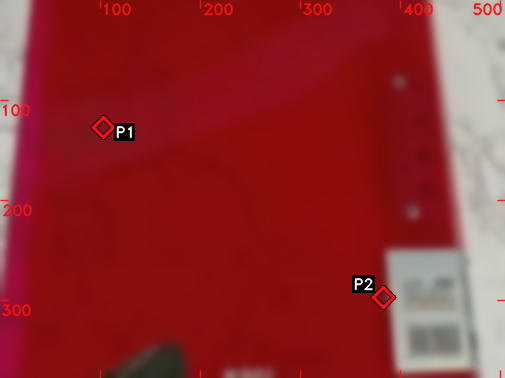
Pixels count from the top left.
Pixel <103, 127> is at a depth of 42 cm.
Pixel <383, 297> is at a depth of 39 cm.
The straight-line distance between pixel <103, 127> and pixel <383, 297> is 18 cm.
